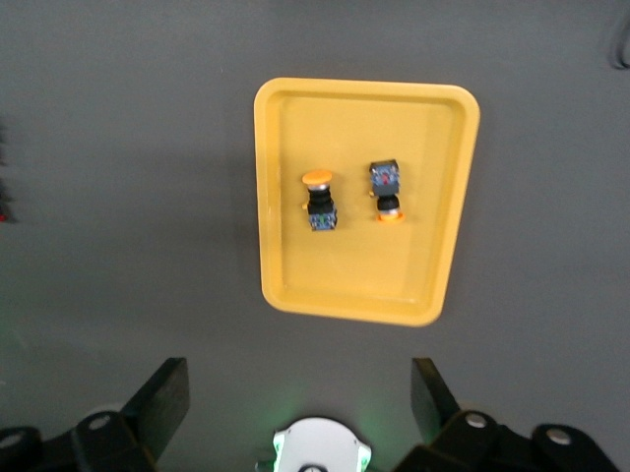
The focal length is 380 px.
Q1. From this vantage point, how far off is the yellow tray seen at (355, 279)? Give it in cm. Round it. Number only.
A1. 58

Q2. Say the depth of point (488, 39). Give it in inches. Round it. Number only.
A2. 17

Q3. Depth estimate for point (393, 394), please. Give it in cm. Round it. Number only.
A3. 67

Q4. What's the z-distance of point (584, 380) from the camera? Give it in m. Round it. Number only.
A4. 0.59

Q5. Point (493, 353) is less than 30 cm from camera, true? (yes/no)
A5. no

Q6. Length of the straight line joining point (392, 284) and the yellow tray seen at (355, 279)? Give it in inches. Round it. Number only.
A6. 2

